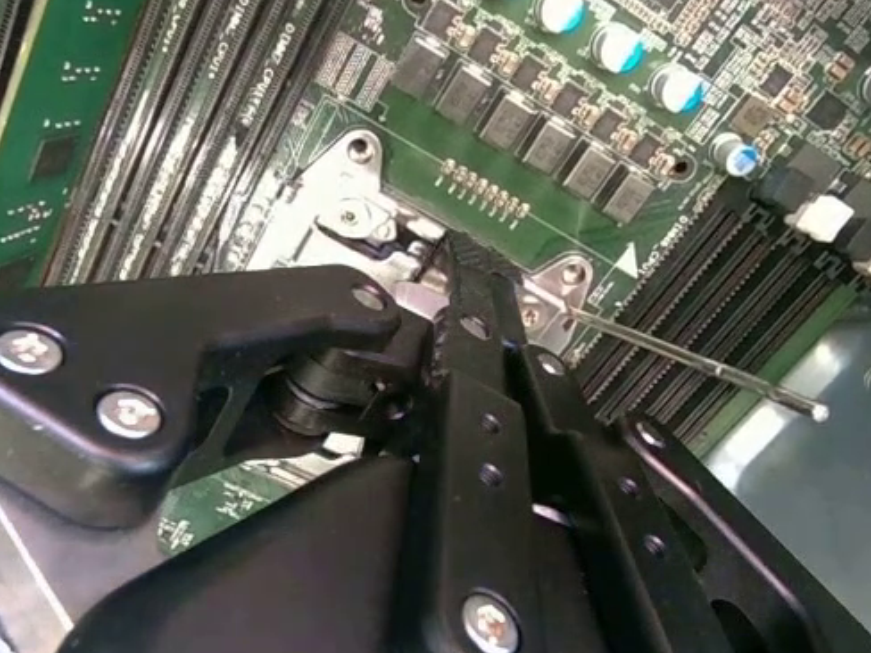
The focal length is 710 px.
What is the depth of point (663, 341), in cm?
17.0
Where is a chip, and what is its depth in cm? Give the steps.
Position in the image: (514, 113)
Edges: (493, 146), (522, 99)
Size in pixels = √((522 - 493)² + (146 - 99)²) = 55 px
Actual size ≈ 1.1 cm
Depth = focal length · actual size / size in pixels = 710 · 1.1 / 55 = 14.2 cm
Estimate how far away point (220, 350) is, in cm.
8.5
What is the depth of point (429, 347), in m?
0.12
